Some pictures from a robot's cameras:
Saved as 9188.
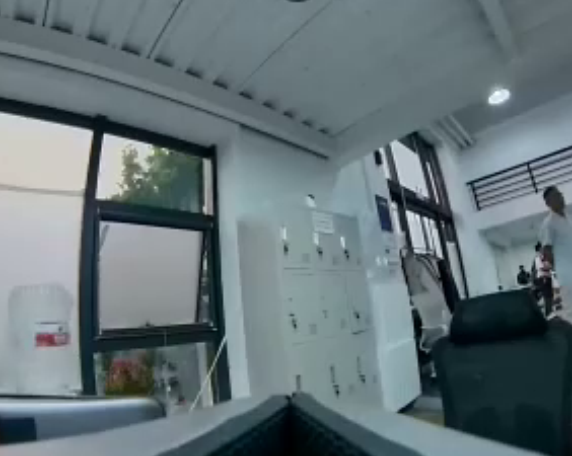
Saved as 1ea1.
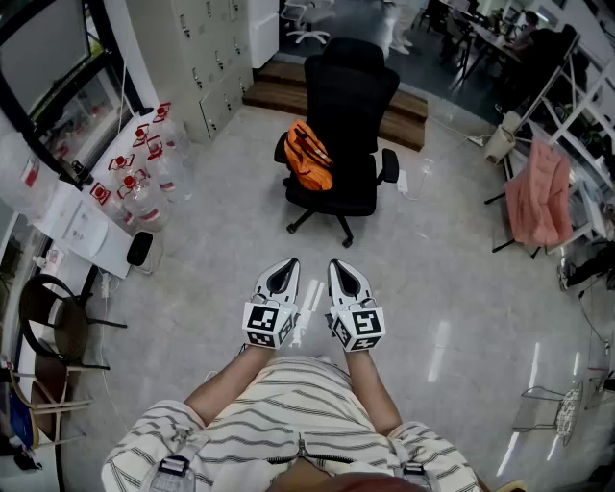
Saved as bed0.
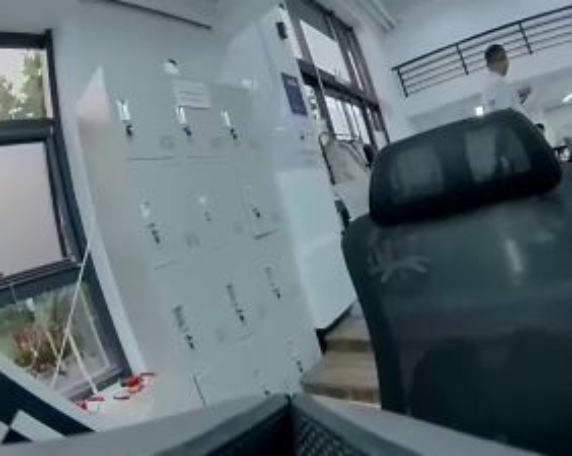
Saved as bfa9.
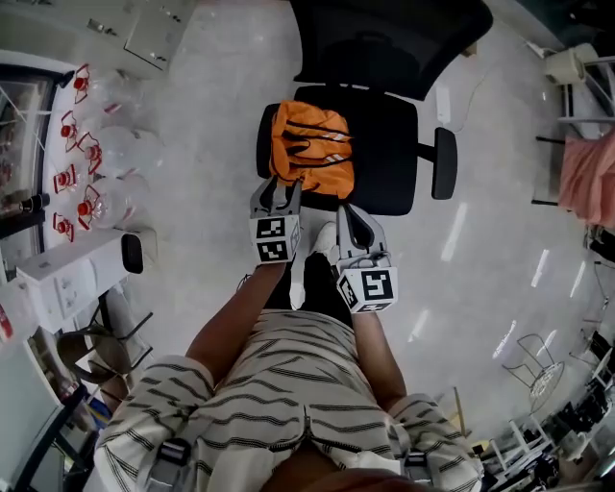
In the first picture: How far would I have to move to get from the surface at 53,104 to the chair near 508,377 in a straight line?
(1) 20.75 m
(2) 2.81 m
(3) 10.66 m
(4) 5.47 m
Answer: 2
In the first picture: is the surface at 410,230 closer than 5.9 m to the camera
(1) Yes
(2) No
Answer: 1
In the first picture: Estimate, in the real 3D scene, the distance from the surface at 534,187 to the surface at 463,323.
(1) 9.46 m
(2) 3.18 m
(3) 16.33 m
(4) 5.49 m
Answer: 4
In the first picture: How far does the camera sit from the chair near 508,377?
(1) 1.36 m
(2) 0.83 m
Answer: 2
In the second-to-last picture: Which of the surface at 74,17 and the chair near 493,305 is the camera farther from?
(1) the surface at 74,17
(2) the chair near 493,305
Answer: 1
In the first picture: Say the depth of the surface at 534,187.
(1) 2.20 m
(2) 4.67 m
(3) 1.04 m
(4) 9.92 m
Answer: 2
